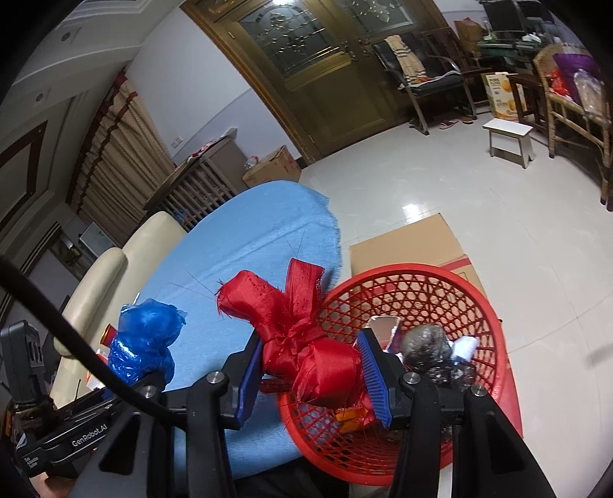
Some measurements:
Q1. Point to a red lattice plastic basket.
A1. <441, 303>

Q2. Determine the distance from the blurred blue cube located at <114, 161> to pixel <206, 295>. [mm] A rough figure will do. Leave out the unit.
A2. Not visible.

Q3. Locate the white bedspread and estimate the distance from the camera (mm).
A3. Not found.

